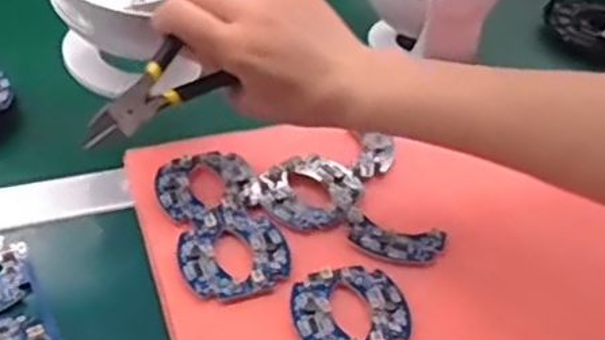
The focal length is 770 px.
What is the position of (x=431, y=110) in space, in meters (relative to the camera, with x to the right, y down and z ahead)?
(0.070, -0.032, 0.423)

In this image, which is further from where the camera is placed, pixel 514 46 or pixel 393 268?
pixel 514 46

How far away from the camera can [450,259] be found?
1.569ft

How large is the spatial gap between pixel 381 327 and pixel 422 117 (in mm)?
119

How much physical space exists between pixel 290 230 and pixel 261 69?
109 mm

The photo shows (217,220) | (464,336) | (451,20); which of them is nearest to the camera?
(464,336)

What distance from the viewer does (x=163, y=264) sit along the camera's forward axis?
461 millimetres

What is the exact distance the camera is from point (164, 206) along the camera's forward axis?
0.497m

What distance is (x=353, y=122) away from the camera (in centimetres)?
45.2

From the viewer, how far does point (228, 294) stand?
44.4 cm

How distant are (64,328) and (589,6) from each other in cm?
53.8

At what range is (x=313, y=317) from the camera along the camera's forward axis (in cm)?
43.2

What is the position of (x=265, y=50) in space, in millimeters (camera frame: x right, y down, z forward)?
(-20, -66, 435)

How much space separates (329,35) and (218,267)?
15.1cm

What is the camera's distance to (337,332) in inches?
16.67

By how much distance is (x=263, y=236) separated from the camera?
478 mm

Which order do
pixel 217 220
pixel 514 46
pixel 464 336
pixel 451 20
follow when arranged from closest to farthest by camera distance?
pixel 464 336
pixel 217 220
pixel 451 20
pixel 514 46

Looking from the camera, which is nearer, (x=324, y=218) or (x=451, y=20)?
(x=324, y=218)

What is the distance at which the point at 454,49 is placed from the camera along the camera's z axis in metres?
0.647

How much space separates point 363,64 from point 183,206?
0.484ft

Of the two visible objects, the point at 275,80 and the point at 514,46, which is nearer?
the point at 275,80

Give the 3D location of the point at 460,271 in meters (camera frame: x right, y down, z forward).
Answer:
(0.098, 0.063, 0.474)
